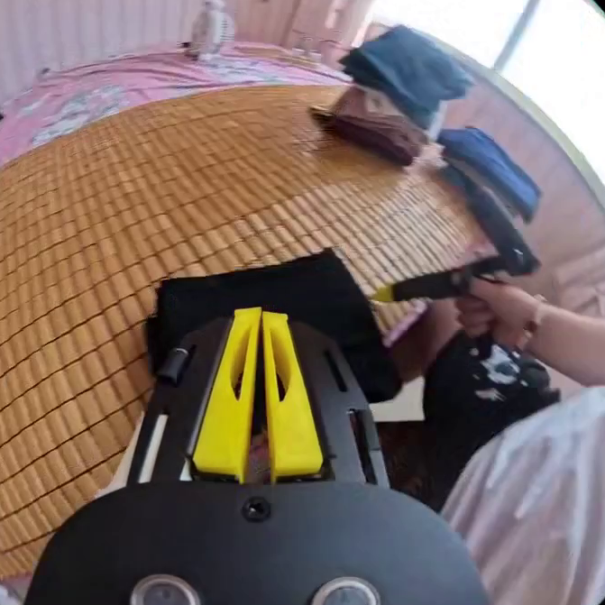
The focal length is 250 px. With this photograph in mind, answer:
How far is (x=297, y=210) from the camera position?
0.412m

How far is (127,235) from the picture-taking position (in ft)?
0.988

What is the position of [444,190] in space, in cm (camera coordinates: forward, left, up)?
(62.3, -40.9, 31.1)

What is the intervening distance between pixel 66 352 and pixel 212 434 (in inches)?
11.32

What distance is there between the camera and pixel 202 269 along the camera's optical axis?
31.2 centimetres

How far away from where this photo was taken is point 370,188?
1.651ft

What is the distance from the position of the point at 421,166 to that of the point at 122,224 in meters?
0.763

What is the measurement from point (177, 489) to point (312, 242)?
373 millimetres

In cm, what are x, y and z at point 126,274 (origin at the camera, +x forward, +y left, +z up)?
(27.5, 22.5, 3.8)

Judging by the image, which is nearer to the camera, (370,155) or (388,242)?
(388,242)

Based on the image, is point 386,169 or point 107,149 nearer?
point 107,149

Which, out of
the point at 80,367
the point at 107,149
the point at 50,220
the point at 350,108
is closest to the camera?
the point at 80,367

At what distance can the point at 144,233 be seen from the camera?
0.311 metres

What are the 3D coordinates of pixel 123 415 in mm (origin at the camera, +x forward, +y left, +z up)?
(206, 185, -119)

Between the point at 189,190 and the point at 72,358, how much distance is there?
313mm

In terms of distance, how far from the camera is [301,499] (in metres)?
0.046

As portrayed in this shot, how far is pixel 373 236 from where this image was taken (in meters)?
0.435

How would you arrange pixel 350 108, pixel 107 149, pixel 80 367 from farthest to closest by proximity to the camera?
1. pixel 350 108
2. pixel 107 149
3. pixel 80 367

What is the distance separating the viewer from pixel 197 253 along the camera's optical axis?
32.1 cm

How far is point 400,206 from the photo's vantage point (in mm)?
507

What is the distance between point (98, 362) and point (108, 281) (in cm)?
10.7

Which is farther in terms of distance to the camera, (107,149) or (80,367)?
(107,149)

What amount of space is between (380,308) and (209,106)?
651 mm
